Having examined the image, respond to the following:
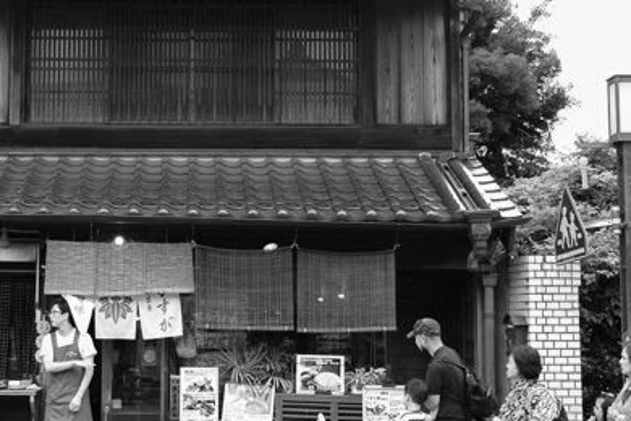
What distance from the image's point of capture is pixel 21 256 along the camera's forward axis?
1083 cm

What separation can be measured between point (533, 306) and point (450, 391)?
2.77m

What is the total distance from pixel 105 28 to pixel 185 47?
1.08m

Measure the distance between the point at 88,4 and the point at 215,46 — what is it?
1768 millimetres

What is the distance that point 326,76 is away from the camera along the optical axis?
1308 cm

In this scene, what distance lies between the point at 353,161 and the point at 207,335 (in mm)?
2952

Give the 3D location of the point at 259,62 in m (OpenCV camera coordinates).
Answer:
(-0.74, -1.95, 12.97)

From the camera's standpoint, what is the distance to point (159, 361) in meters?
11.5

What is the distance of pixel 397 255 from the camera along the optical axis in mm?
11587

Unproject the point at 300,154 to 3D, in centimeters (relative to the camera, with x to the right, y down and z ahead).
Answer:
(-20, -71, 1263)

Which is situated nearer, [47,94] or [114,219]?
[114,219]

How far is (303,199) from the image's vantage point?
37.0ft

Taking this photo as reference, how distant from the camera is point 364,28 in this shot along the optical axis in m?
13.1

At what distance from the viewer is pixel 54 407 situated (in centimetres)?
1030

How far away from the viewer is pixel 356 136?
12.8 m

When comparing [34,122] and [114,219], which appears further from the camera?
[34,122]

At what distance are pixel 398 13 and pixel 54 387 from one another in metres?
6.59

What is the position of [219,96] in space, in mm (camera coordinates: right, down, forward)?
(-1265, -1502, 12900)

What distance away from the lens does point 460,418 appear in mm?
9154

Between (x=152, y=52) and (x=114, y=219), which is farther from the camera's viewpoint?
(x=152, y=52)

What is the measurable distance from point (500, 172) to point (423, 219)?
1267cm
